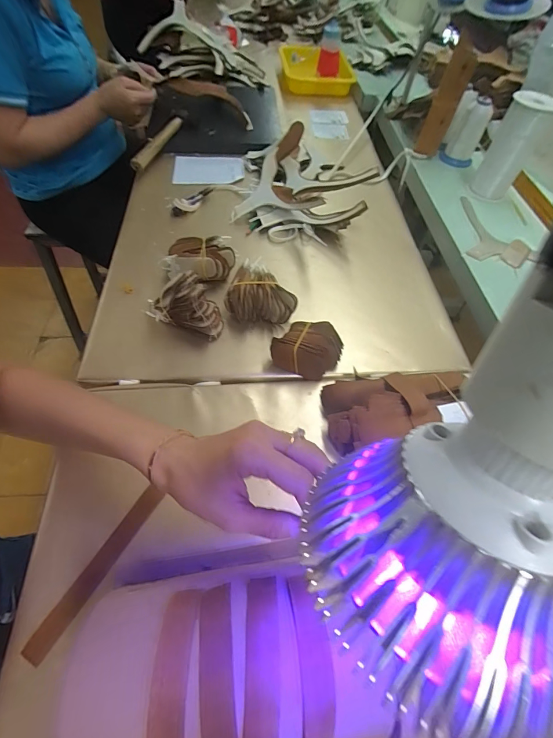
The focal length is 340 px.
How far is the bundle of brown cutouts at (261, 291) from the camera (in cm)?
49.7
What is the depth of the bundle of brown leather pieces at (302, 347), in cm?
44.4
